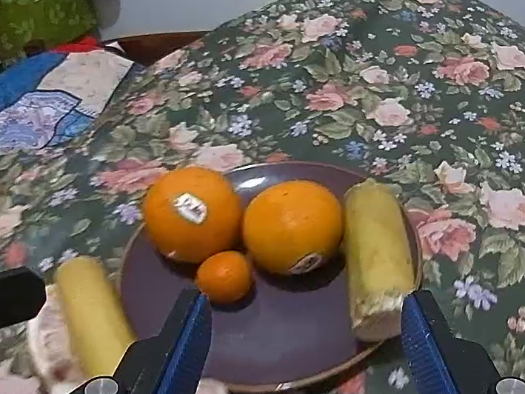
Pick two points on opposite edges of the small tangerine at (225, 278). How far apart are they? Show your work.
True size ≈ 3.1 cm
Edge pixels: (216, 254), (235, 303)
Apparent size = √((235 - 216)² + (303 - 254)²) = 53 px
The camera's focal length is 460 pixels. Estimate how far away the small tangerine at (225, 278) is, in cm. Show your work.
Depth = focal length × true size / apparent size = 460 × 3.1 / 53 = 26.9 cm
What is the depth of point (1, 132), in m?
0.795
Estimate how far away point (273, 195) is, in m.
0.279
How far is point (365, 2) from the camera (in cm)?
59.0
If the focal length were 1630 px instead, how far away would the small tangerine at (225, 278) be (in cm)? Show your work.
Depth = focal length × true size / apparent size = 1630 × 3.1 / 53 = 95.3 cm
